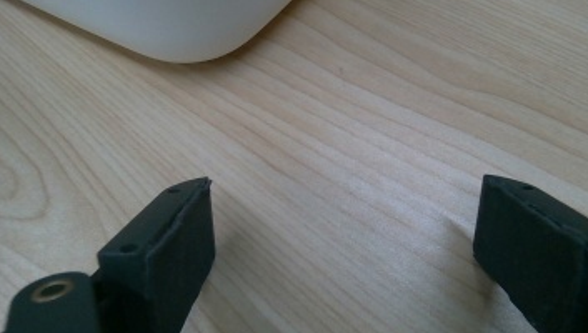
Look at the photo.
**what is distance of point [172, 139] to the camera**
13.3 cm

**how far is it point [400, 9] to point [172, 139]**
11.5 cm

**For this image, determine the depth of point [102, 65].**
15.3 cm

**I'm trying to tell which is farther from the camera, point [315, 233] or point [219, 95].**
Point [219, 95]

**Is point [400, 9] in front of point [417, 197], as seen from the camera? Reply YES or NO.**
NO

